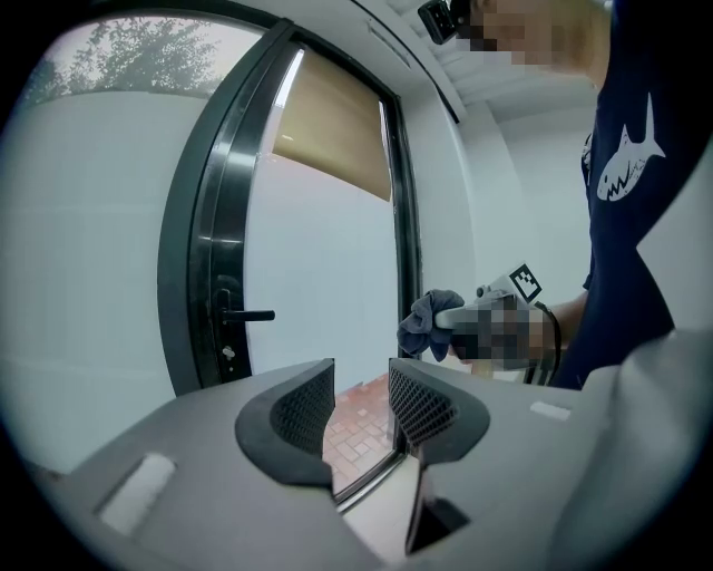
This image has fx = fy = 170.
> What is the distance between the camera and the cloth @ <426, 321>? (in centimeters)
22.3cm.
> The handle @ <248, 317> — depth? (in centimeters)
34.5cm.
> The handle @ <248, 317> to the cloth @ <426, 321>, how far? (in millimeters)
368mm.
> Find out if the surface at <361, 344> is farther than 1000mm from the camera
No.
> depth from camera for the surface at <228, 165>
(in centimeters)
31.2cm.
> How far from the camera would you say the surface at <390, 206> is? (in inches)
30.5in.
